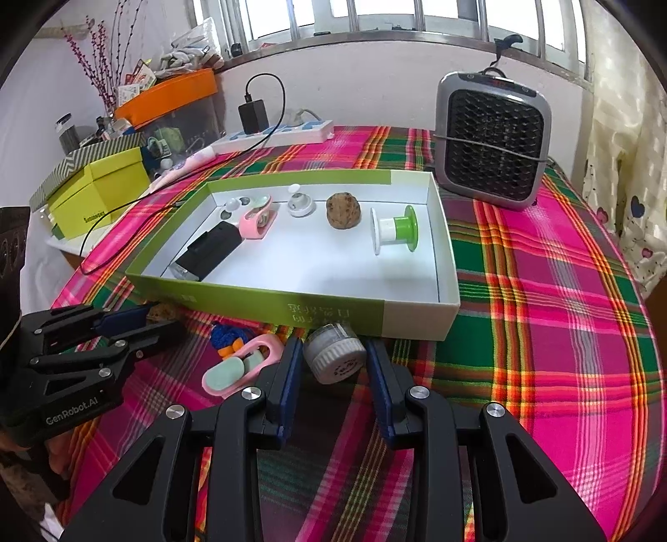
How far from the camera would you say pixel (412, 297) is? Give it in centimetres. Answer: It's roughly 15.9 centimetres from the lens.
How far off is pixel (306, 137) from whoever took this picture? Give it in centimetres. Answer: It's roughly 39.0 centimetres from the lens.
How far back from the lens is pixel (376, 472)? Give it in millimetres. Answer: Maybe 94 millimetres.
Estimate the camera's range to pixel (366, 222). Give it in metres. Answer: That's 0.217 metres.
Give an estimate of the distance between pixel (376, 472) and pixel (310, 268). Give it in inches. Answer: I'd say 5.6 inches.
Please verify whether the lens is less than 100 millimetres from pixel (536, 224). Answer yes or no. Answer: no
